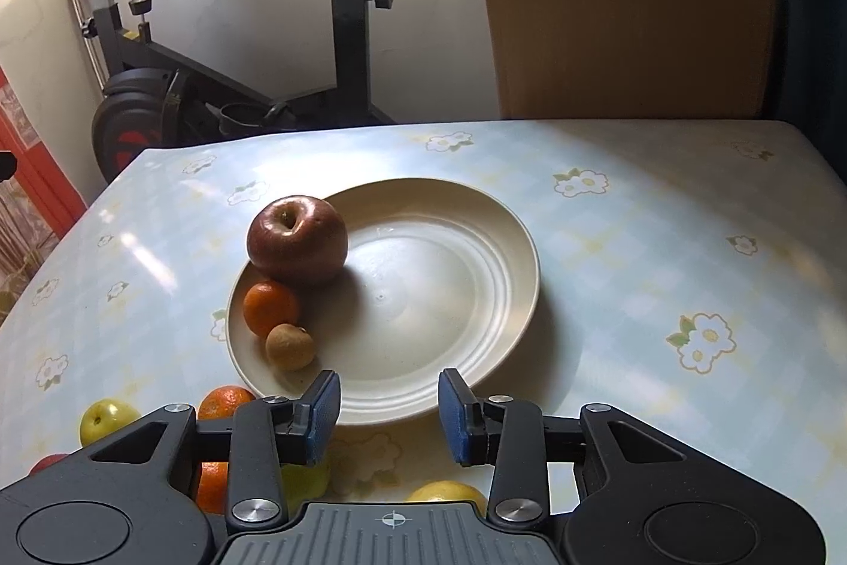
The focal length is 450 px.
Query: If someone looked at this image through the back of the sheet, on which side of the yellow fruit seen at [447, 491] would they see the red apple seen at [297, 239], left or right? Return JSON.
Result: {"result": "right"}
Query: If a robot sorting these two by position mixed up its rule and ordered them left-to-right instead of right-to-left, which comes first, the yellow-green apple seen at [104, 419] or the little brown fruit seen at [288, 346]? Return JSON.
Result: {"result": "the yellow-green apple"}
Query: With 12 o'clock as straight ahead, which is closer to the direction of the yellow-green apple seen at [104, 419] for a viewer at the camera looking where it looks: 3 o'clock or 9 o'clock? Return JSON.
Result: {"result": "9 o'clock"}
Query: For a person facing the camera, which one is on their right, the red apple seen at [297, 239] or the yellow fruit seen at [447, 491]? Return JSON.
Result: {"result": "the red apple"}
Query: If objects were handed over in order from the top of the image to the bottom, which of the little brown fruit seen at [288, 346] or the yellow fruit seen at [447, 491] would be handed over last? Return JSON.
Result: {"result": "the yellow fruit"}
